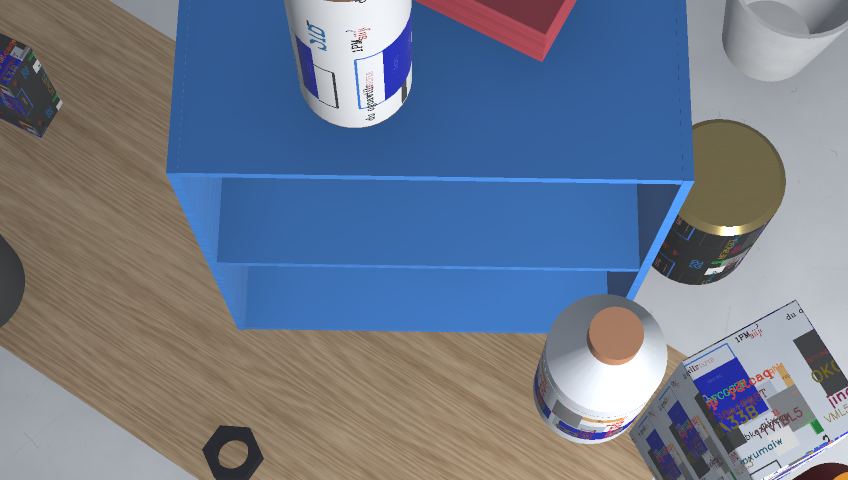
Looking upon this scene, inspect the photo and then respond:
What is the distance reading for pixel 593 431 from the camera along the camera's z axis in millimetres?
878

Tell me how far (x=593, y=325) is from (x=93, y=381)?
0.34 metres

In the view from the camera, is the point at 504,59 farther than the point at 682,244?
No

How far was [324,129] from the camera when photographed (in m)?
0.68

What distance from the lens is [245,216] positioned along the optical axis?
812 millimetres

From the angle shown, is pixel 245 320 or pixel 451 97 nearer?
pixel 451 97

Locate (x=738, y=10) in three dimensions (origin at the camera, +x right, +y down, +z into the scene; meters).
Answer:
(0.200, -0.146, 0.924)

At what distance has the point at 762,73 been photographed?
98.4cm

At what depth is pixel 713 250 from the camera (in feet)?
2.88

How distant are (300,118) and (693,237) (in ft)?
0.96

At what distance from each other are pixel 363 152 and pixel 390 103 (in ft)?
0.09

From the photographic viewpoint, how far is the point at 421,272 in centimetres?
94.7

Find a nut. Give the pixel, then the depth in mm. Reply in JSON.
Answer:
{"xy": [224, 438], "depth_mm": 904}

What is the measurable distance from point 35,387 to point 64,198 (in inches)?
5.05

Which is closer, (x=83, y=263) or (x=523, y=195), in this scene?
(x=523, y=195)

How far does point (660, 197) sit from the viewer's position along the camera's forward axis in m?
0.74

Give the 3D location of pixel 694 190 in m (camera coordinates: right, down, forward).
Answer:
(0.159, -0.029, 0.856)

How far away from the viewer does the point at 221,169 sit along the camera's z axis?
0.67 metres
